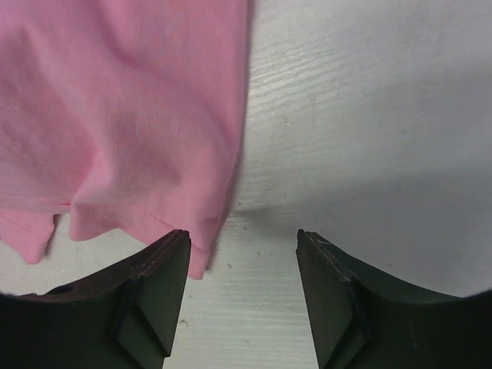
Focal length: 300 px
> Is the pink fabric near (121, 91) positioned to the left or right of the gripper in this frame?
left
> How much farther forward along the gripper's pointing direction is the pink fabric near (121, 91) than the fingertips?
~0.026 m
